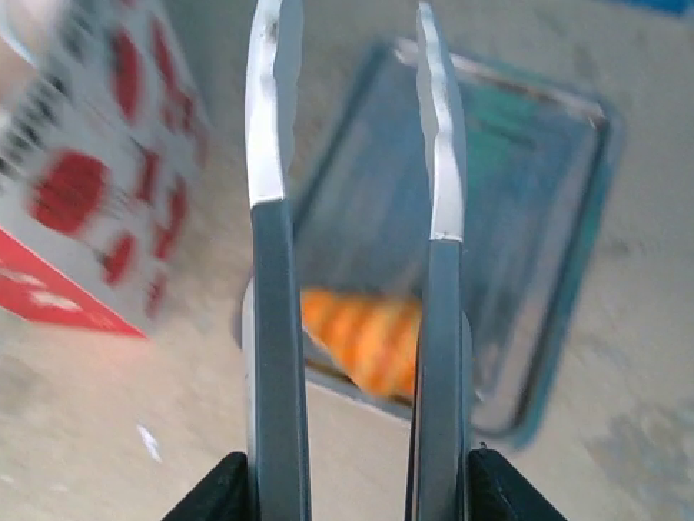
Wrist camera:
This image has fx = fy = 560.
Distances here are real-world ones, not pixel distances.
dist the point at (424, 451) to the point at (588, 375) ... 41.5 cm
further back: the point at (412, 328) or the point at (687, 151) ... the point at (687, 151)
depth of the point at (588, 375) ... 45.2 cm
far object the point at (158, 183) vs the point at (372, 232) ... the point at (372, 232)
